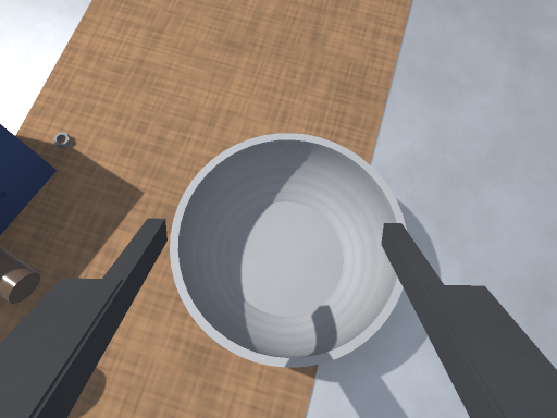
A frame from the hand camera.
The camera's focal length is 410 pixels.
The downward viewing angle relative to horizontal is 72°.
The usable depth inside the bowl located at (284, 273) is 4.7 cm.
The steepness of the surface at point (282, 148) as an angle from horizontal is 85°.
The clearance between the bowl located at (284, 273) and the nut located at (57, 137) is 11.0 cm.
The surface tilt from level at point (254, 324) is 46°.
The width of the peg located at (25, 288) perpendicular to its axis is 2.1 cm.
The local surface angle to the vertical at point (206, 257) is 40°.
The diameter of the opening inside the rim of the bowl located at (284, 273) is 12.0 cm.
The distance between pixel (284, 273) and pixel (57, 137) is 18.3 cm.
